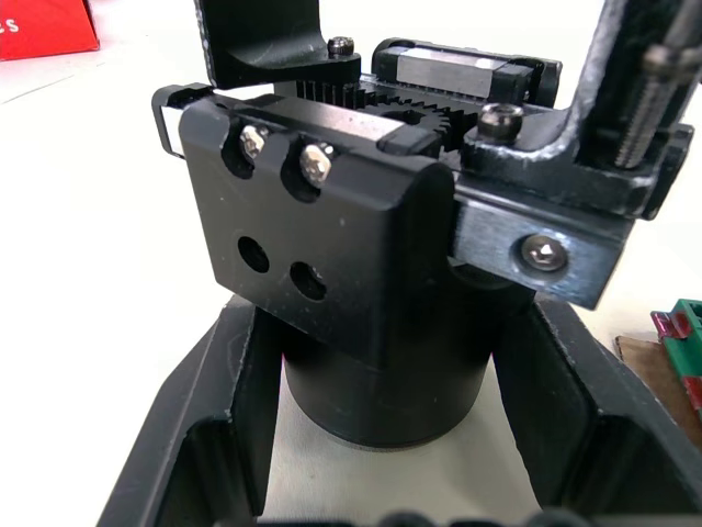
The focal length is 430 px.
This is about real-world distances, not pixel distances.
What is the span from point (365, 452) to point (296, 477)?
0.015m

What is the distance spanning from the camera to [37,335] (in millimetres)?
114

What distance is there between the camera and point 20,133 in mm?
209

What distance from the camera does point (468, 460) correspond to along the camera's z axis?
0.090m

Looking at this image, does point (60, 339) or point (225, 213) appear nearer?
point (225, 213)

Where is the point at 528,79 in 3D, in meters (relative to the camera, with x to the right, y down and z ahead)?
(0.030, -0.030, 0.072)

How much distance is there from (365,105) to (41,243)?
127 mm

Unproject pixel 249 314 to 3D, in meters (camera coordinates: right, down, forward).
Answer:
(-0.017, 0.009, 0.073)

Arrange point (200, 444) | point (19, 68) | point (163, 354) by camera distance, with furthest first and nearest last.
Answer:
point (19, 68) → point (163, 354) → point (200, 444)

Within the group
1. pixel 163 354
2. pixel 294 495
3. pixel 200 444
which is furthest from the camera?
pixel 163 354

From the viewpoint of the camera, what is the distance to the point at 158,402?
60mm

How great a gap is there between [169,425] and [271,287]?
0.075 ft

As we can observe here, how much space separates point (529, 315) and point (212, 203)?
5.4 cm

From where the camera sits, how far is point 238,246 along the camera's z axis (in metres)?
0.063

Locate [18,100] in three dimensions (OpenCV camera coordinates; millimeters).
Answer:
(-189, -91, 242)

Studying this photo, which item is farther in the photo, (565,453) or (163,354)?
(163,354)

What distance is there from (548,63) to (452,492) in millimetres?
83

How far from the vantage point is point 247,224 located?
60 millimetres

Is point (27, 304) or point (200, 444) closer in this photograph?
point (200, 444)

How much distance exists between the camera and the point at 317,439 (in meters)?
0.092

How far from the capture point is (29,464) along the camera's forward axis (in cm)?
8.9

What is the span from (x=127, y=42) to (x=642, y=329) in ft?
1.261

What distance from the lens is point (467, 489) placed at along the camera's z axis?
8.6 cm
